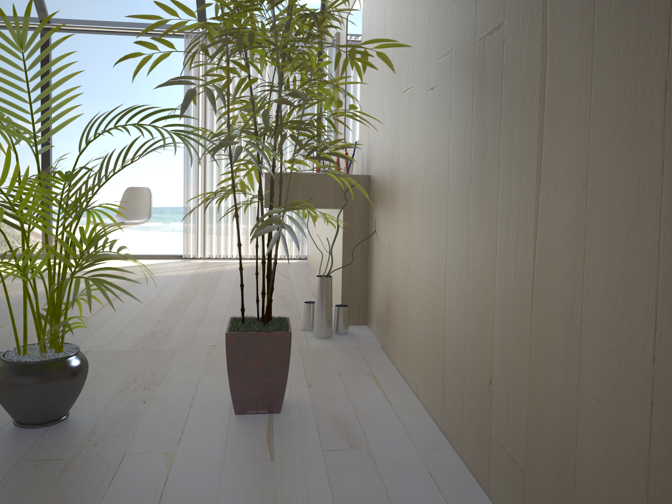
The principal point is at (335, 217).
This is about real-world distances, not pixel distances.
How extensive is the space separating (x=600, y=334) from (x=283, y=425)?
109 cm

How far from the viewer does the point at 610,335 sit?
0.89 metres

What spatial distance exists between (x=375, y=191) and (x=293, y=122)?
1156 millimetres

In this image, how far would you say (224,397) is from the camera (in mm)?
1950

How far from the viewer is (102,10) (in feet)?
48.0

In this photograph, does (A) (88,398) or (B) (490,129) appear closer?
(B) (490,129)

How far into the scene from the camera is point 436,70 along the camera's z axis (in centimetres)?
182

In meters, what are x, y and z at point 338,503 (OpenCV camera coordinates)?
(0.01, 0.65, 1.31)

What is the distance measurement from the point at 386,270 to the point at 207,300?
1448 millimetres

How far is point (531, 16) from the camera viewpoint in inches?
46.3

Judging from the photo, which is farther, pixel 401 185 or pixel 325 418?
pixel 401 185

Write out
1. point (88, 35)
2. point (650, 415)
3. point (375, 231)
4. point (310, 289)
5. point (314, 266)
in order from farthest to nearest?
point (88, 35) > point (314, 266) > point (310, 289) > point (375, 231) > point (650, 415)

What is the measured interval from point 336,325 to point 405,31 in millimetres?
1384

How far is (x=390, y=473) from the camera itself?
1.45 m

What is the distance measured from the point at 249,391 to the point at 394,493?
598 millimetres

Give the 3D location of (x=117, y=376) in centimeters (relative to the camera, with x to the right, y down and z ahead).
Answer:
(-80, 59, 214)

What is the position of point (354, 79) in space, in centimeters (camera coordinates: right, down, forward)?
(11, -85, 356)

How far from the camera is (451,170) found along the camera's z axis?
5.47ft

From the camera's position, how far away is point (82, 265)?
1694 millimetres

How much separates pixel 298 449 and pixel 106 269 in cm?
74

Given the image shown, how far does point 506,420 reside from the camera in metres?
1.27

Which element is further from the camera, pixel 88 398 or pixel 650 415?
pixel 88 398

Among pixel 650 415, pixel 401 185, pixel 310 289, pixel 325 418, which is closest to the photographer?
pixel 650 415
